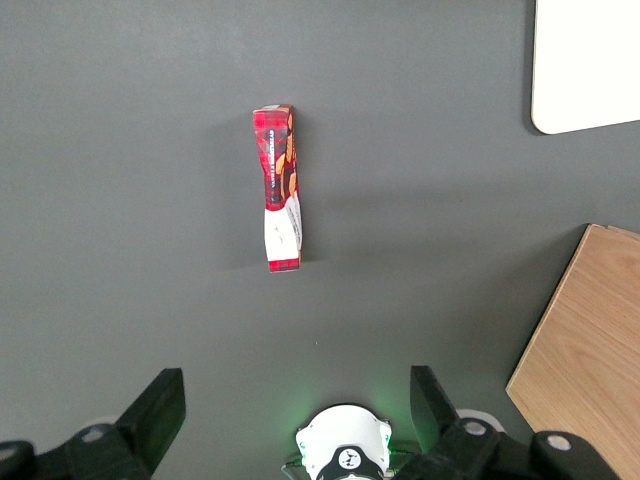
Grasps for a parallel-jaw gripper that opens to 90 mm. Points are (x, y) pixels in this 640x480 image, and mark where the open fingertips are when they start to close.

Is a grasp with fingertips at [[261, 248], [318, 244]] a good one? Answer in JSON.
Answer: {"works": false, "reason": "off_balance"}

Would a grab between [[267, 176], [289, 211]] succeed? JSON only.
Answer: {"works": false, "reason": "too_narrow"}

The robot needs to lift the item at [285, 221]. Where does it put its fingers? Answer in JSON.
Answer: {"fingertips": [[258, 194], [298, 192]]}

